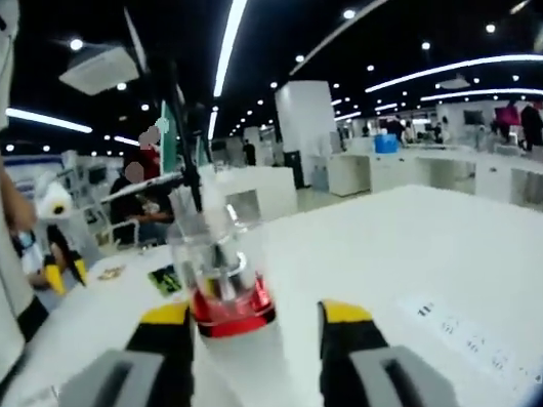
- How far does the spot at (389, 218) lie from the point of view of this shot? Give it in m. Reply in plain English.
- The camera depth at the spot at (389, 218) is 0.47 meters.
- Which is more close to camera, the spot at (122, 69) or the spot at (300, 174)? Reply in plain English.
- Comparing the spot at (122, 69) with the spot at (300, 174), the nearer to the camera is the spot at (122, 69).
- Camera distance of the spot at (296, 65)? Give it in m. Reply in plain English.
- The z-distance from the camera to the spot at (296, 65) is 3.70 meters.
- what is distance of the spot at (402, 298) to the camera
Give it in m. Reply in plain English.
- The spot at (402, 298) appears at a camera distance of 0.21 meters.
- Tell me how far into the scene the spot at (360, 182) sits, measured from the camera. Give it in m. Reply in plain English.
- The spot at (360, 182) appears at a camera distance of 3.57 meters.
- The spot at (106, 78) closer than 4 meters to the lens? (Y/N)
- Y
